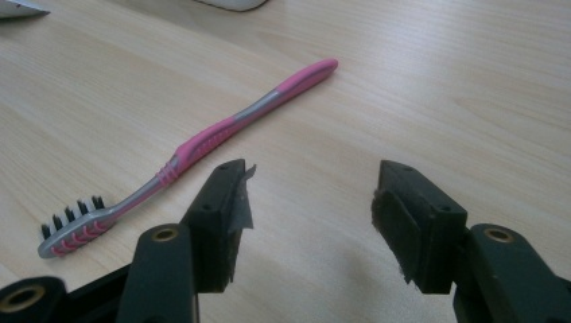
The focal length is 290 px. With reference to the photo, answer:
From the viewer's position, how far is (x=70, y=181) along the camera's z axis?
15.5 centimetres

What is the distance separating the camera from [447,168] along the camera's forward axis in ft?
0.490

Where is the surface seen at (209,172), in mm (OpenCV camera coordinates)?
(-40, 6, 154)

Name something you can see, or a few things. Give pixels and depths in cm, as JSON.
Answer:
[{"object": "toothbrush", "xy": [202, 141], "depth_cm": 15.7}]

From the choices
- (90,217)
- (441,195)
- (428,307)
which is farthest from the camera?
(90,217)

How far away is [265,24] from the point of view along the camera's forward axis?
9.14 inches

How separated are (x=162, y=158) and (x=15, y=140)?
0.094m

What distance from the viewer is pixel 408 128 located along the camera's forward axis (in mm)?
166

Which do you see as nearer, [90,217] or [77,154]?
[90,217]

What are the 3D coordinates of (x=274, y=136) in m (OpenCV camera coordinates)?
(-0.006, -0.014, 0.167)

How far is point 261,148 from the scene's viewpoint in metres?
0.162

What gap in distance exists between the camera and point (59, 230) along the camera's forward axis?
0.432ft

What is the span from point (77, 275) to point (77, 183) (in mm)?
50

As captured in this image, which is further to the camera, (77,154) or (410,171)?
(77,154)

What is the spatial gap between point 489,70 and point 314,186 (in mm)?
146

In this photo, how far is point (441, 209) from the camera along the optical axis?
0.070 metres

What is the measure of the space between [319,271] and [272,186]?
47 mm

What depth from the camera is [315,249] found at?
0.129 meters
